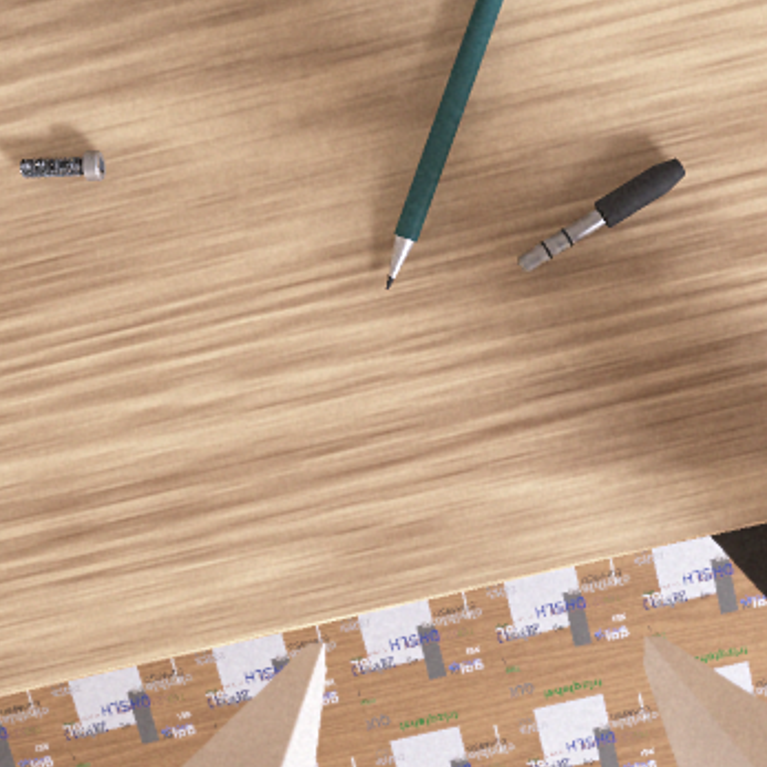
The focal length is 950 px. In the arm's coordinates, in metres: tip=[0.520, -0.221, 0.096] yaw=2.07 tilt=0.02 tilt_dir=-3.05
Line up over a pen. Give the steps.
Pen: pixel (476, 40)
Going straight down, the gripper lands at: (445, 430)
Error right in the picture: about 0.011 m
Error up in the picture: about 0.123 m
Picture right, in the arm's axes = (cos(yaw), sin(yaw)) = (cos(2.07), sin(2.07)) = (-0.479, 0.878)
Picture up, in the arm's axes = (-sin(yaw), cos(yaw)) = (-0.878, -0.479)
Move = error right * picture right + error up * picture up = 0.011 * (-0.479, 0.878) + 0.123 * (-0.878, -0.479) = (-0.113, -0.049) m
Target = tip + move = (0.520, -0.221) + (-0.113, -0.049) = (0.407, -0.270) m
Length of the move = sqrt((-0.113)^2 + (-0.049)^2) = 0.123 m
Lined up to begin with (within 0.02 m)? 0.123 >= 0.02, so no
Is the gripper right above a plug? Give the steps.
Plug: pixel (606, 211)
Going straight down, the gripper lands at: (445, 430)
Error right in the picture: about 0.051 m
Error up in the picture: about 0.070 m
Picture right, in the arm's axes = (cos(yaw), sin(yaw)) = (cos(2.07), sin(2.07)) = (-0.479, 0.878)
Picture up, in the arm's axes = (-sin(yaw), cos(yaw)) = (-0.878, -0.479)
Move = error right * picture right + error up * picture up = 0.051 * (-0.479, 0.878) + 0.070 * (-0.878, -0.479) = (-0.086, 0.011) m
Target = tip + move = (0.520, -0.221) + (-0.086, 0.011) = (0.434, -0.210) m
Length of the move = sqrt((-0.086)^2 + 0.011^2) = 0.087 m
Lined up (within 0.02 m)? 0.087 >= 0.02, so no
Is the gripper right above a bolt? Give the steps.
Bolt: pixel (65, 166)
Going straight down, the gripper lands at: (445, 430)
Error right in the picture: about -0.115 m
Error up in the picture: about 0.088 m
Picture right, in the arm's axes = (cos(yaw), sin(yaw)) = (cos(2.07), sin(2.07)) = (-0.479, 0.878)
Picture up, in the arm's axes = (-sin(yaw), cos(yaw)) = (-0.878, -0.479)
Move = error right * picture right + error up * picture up = -0.115 * (-0.479, 0.878) + 0.088 * (-0.878, -0.479) = (-0.022, -0.143) m
Target = tip + move = (0.520, -0.221) + (-0.022, -0.143) = (0.498, -0.364) m
Length of the move = sqrt((-0.022)^2 + (-0.143)^2) = 0.145 m
Lined up (within 0.02 m)? 0.145 >= 0.02, so no
